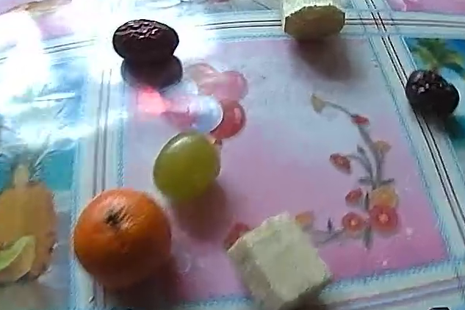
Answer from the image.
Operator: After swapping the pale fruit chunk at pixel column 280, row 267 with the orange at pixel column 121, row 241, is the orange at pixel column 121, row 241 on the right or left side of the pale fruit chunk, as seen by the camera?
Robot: Right.
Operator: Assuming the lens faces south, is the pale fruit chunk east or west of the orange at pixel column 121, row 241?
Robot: West.
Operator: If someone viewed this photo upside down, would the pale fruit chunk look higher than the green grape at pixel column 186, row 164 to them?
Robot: Yes.
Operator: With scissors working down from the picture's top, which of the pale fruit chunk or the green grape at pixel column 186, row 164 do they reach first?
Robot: The green grape.
